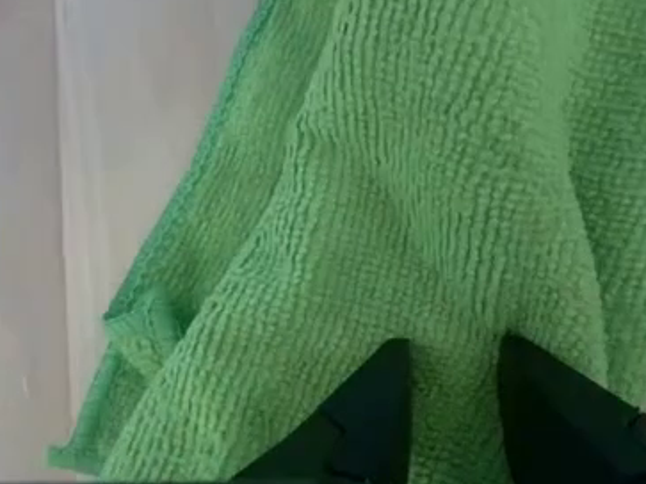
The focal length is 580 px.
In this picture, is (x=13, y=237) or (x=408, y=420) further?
(x=13, y=237)

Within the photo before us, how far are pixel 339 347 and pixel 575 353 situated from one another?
4.3cm

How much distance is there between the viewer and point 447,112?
0.099 meters

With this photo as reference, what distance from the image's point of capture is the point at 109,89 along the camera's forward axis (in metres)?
0.153

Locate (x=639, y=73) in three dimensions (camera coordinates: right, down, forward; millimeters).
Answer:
(60, -32, 104)

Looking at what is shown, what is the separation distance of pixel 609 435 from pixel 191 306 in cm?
9.5

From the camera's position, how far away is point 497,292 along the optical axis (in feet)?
0.321

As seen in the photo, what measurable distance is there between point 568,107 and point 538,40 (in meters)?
0.017

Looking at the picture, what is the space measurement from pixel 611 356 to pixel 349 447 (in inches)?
2.37

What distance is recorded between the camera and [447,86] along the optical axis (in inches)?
3.90

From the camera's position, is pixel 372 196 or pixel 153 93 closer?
pixel 372 196

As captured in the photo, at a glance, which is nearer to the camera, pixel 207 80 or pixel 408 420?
pixel 408 420

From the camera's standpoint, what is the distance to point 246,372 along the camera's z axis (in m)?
0.110

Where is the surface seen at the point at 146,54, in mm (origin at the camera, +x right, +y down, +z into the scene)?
(-43, -46, 151)

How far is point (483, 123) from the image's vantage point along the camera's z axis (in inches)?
3.83

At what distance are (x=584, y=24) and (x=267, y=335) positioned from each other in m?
0.086

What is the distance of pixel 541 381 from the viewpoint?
0.260 feet

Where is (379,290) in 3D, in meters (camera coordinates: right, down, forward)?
(0.011, 0.009, 0.107)

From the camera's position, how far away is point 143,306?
0.134 m

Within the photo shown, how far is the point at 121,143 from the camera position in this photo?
0.149 metres

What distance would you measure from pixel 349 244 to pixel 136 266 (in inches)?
2.19
